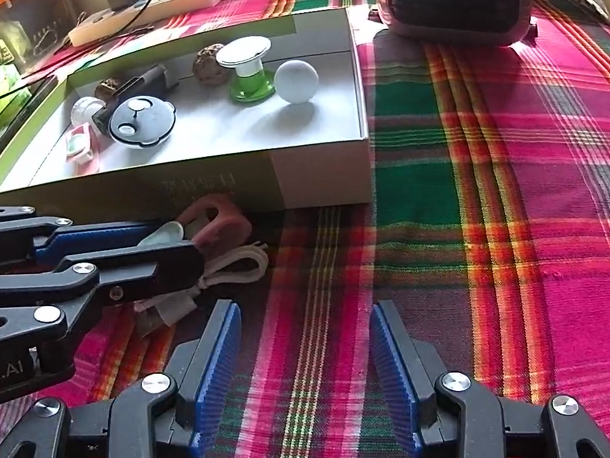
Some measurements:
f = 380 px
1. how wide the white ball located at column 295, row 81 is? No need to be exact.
~3 centimetres
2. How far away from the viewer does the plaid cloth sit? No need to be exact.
~13 centimetres
